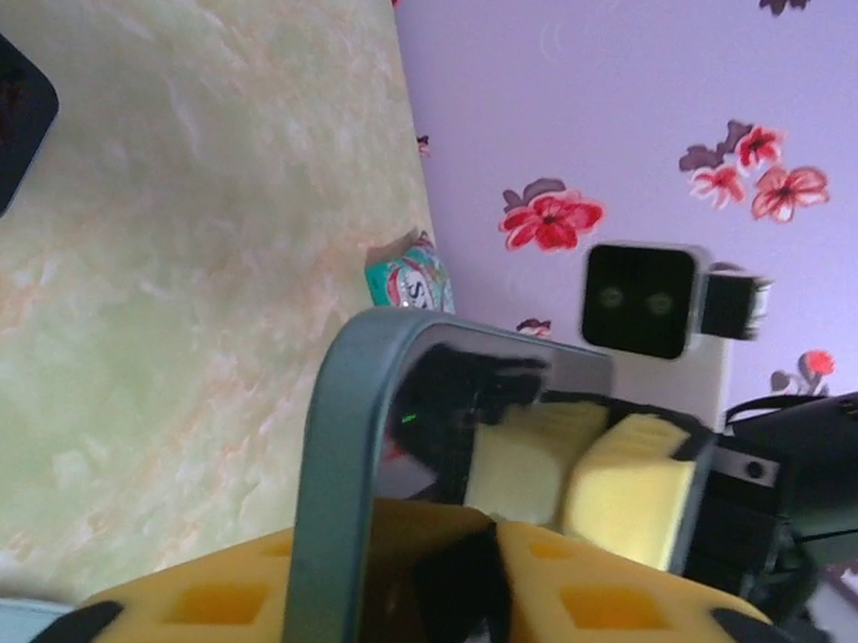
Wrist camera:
Prompt: A laser rangefinder at the camera fires one pulse that strikes both the small green-and-red packet at column 411, row 278 and the dark grey-green slab at column 332, row 483. Does the reflection off the small green-and-red packet at column 411, row 278 come back later?
Response: yes

Prompt: If a cord tied at the lens exactly reached the small green-and-red packet at column 411, row 278, would it be too short for the dark grey-green slab at column 332, row 483?
Response: no

